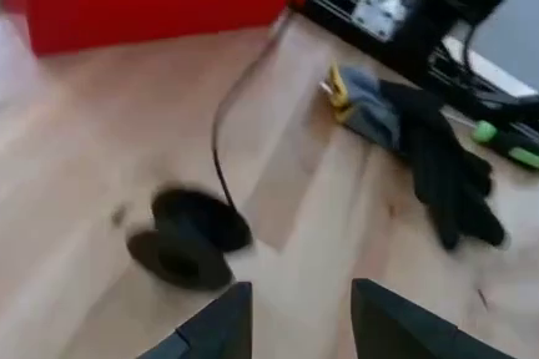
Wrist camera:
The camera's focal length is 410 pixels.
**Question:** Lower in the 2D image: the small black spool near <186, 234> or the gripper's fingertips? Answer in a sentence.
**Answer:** The gripper's fingertips are lower in the 2D image.

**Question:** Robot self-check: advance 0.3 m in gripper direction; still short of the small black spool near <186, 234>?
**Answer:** Nope.

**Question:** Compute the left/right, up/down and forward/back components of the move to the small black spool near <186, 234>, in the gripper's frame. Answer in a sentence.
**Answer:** You'd move 5.4 cm to the left, 3.0 cm down and 12.6 cm forward.

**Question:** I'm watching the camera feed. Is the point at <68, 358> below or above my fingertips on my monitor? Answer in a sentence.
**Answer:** The point at <68, 358> appears below the fingertips in the picture.

